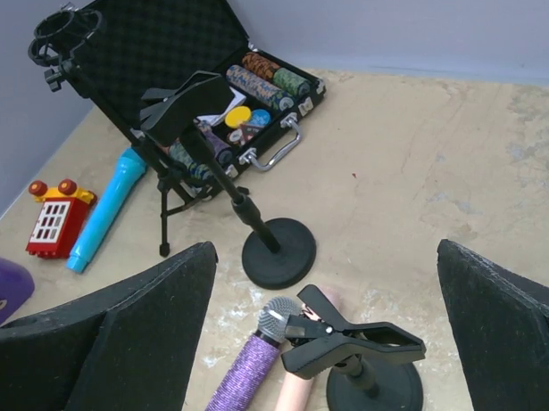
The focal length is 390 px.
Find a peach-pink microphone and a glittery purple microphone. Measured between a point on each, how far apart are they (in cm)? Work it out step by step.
Peach-pink microphone: pixel (295, 389), depth ≈ 43.6 cm
Glittery purple microphone: pixel (258, 355), depth ≈ 45.9 cm
Gap across the image ≈ 5.5 cm
Depth gap = 45.9 - 43.6 = 2.3 cm
Total distance = √(gap across the image² + depth gap²) = √(5.5² + 2.3²) = 6.0 cm
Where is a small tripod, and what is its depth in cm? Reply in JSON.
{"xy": [371, 352], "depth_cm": 21.5}
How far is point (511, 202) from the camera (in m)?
0.537
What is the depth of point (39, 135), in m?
0.825
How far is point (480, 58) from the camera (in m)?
0.668
